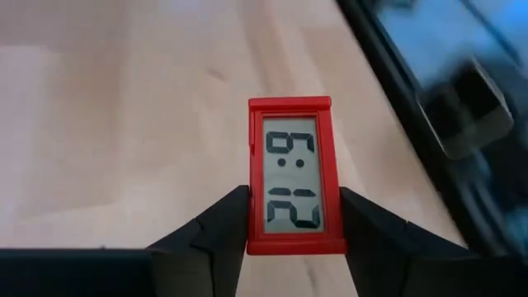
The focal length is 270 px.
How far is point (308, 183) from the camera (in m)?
0.106
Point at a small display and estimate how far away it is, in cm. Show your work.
Pixel: (289, 186)
Edge pixels: (293, 97), (296, 254)
Apparent size = √((296 - 293)² + (254 - 97)²) = 157 px
Actual size ≈ 6.4 cm
Depth = focal length · actual size / apparent size = 270 · 6.4 / 157 = 11.0 cm
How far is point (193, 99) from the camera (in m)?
0.183
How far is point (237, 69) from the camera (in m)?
0.200
